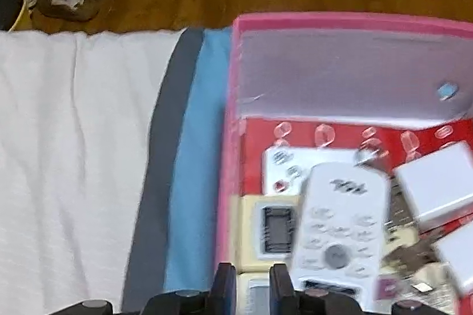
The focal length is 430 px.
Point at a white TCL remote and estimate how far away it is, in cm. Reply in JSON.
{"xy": [338, 249], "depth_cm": 25.6}
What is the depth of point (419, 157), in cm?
31.2
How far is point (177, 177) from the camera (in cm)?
33.3
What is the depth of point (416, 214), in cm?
27.4
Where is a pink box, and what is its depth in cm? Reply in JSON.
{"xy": [360, 68], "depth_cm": 29.8}
